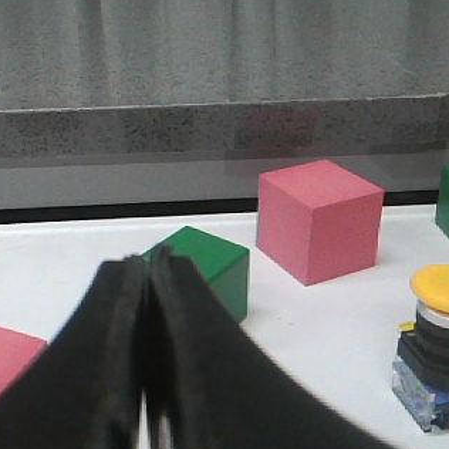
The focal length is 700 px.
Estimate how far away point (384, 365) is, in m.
0.399
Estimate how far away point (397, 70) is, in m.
0.606
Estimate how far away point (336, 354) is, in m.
0.409
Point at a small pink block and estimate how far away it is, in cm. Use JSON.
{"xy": [318, 209], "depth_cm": 45.2}
